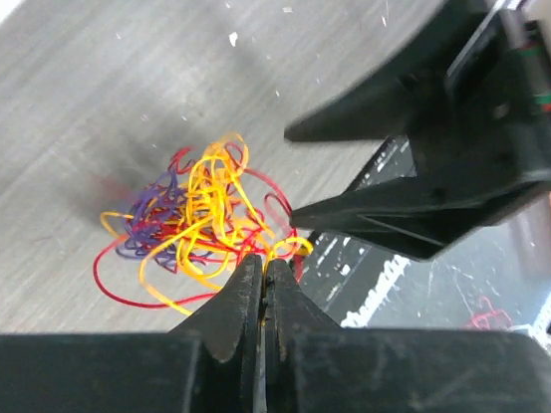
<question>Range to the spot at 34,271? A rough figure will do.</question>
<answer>0.31 m from the camera.</answer>
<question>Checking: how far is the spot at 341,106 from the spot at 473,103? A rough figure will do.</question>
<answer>About 0.07 m, straight-line.</answer>
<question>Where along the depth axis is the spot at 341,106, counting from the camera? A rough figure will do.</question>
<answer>Somewhere near 0.24 m.</answer>
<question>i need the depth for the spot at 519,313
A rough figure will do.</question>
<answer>It's about 0.69 m away.</answer>
